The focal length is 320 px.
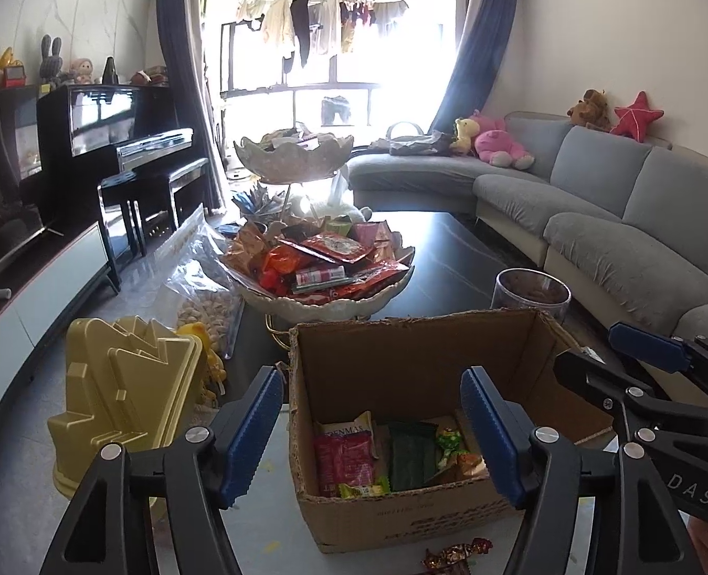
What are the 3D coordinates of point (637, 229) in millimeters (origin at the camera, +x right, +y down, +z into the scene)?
(1293, -270, 1037)

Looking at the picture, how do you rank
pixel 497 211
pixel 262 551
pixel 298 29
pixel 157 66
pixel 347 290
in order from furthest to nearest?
1. pixel 298 29
2. pixel 157 66
3. pixel 497 211
4. pixel 347 290
5. pixel 262 551

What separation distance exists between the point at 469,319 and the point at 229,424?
225mm

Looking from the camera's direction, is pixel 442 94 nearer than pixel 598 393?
No

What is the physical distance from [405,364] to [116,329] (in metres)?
0.251

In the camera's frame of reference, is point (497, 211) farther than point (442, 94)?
No

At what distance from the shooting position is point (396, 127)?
3.288m

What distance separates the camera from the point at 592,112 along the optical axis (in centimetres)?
138.6

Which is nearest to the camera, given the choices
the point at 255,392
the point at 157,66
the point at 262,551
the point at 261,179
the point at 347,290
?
the point at 255,392

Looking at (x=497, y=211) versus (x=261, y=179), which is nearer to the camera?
(x=261, y=179)

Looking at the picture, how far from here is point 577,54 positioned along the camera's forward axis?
1.419 m

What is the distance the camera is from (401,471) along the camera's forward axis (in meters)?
0.255

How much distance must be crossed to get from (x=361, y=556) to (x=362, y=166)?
1.772 metres

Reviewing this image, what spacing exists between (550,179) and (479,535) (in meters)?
2.085

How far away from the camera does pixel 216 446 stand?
7.4 centimetres

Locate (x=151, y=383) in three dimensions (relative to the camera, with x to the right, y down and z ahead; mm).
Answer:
(-167, 78, 219)

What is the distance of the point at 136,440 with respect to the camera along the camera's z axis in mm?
176

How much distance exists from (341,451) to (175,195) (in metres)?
1.994

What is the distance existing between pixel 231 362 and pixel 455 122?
2.454m

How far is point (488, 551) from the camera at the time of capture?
0.195m

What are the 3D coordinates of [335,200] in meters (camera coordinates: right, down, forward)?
(-0.043, -0.197, 0.711)

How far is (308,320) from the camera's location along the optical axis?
37.1 cm

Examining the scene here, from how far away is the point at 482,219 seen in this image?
1.733m
